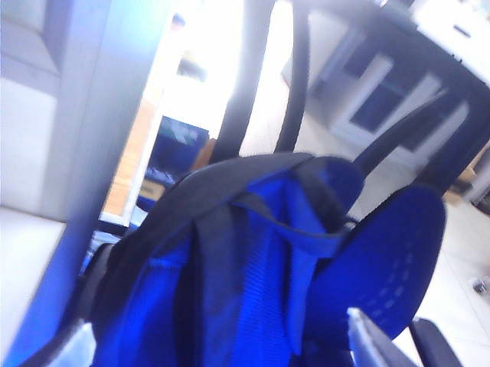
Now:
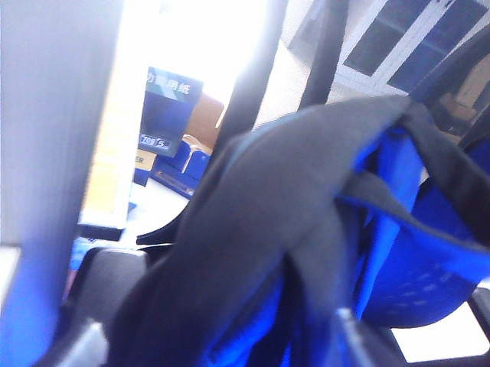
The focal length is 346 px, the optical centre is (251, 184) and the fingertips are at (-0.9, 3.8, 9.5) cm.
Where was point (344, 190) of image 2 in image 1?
[233, 199]
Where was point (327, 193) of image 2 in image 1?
[221, 199]
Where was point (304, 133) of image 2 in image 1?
[219, 170]
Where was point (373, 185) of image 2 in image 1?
[253, 199]
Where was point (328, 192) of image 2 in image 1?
[222, 199]
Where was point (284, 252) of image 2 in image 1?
[191, 220]
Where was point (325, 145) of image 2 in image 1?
[227, 177]
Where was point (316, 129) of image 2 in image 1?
[227, 169]
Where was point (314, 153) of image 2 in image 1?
[219, 180]
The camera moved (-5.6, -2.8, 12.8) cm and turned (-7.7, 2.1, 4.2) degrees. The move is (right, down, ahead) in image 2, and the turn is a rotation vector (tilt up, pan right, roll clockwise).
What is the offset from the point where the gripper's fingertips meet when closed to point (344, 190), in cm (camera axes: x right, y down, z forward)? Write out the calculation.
Match in image 1: (233, 199)
Lens distortion: small
Corrected for the turn = (233, 199) rotated by (7.7, -2.1, -4.2) degrees = (220, 154)
Shift in x = 220 - 344 = -124 px
Pixels from centre = 220 - 251 = -31 px
Depth = (focal length * move right - pixels from centre * move ahead) / shift = (346 * (-5.6) - (-31) * 12.8) / (-124) = (-1937.6 - (-396.8)) / (-124) = -1540.8 / (-124) = 12.4 cm
Right of the camera = (x - centre x) * depth / focal length = (344 - 251) * 12.4 / 346 = 3.3 cm
Down from the camera = (y - centre y) * depth / focal length = (190 - 184) * 12.4 / 346 = 0.2 cm
From the fingertips = (right, down, depth) - fingertips = (3.3, 0.2, 12.4) - (-0.9, 3.8, 9.5) = (4.2, -3.6, 2.9) cm
Between the fingers? no
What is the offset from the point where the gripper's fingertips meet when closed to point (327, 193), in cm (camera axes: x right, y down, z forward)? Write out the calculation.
Match in image 1: (221, 199)
Lens distortion: small
Corrected for the turn = (221, 199) rotated by (7.7, -2.1, -4.2) degrees = (208, 155)
Shift in x = 208 - 327 = -119 px
Pixels from centre = 208 - 251 = -43 px
Depth = (focal length * move right - pixels from centre * move ahead) / shift = (346 * (-5.6) - (-43) * 12.8) / (-119) = (-1937.6 - (-550.4)) / (-119) = -1387.2 / (-119) = 11.7 cm
Right of the camera = (x - centre x) * depth / focal length = (327 - 251) * 11.7 / 346 = 2.6 cm
Down from the camera = (y - centre y) * depth / focal length = (193 - 184) * 11.7 / 346 = 0.3 cm
From the fingertips = (right, down, depth) - fingertips = (2.6, 0.3, 11.7) - (-0.9, 3.8, 9.5) = (3.5, -3.5, 2.2) cm
Between the fingers? no
